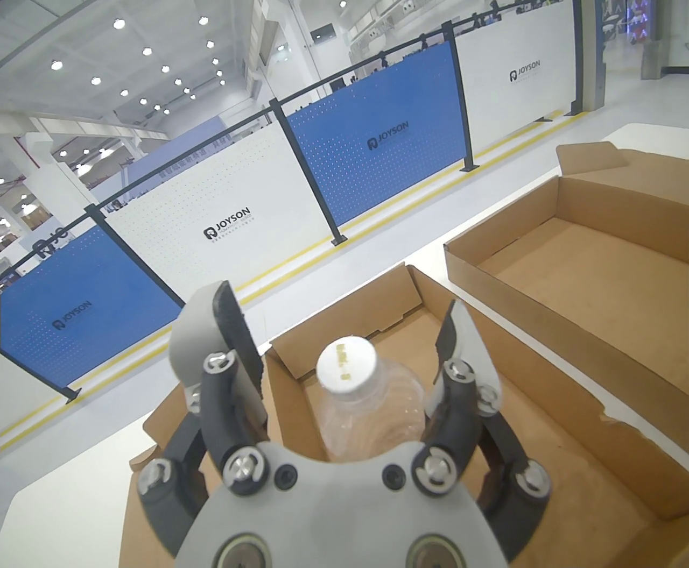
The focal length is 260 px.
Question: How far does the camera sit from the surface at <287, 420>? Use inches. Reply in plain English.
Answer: The surface at <287, 420> is at a depth of 10.3 inches.

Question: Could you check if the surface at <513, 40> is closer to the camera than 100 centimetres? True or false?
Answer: false

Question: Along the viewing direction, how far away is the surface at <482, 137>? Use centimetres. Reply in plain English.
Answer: Along the camera's viewing axis, the surface at <482, 137> is 235.6 centimetres out.

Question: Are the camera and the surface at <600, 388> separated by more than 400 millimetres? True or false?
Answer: false

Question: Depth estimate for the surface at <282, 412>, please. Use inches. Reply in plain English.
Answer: The depth of the surface at <282, 412> is 10.4 inches.

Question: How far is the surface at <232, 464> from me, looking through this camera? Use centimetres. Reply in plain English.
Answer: The surface at <232, 464> sits 6.0 centimetres from the camera.

